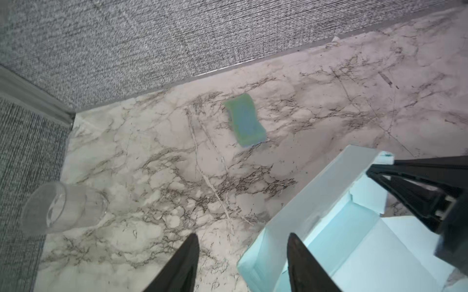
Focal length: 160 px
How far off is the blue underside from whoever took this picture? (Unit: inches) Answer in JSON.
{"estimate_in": 13.8}

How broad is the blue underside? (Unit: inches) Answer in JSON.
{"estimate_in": 2.4}

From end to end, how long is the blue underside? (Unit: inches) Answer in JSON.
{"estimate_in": 4.5}

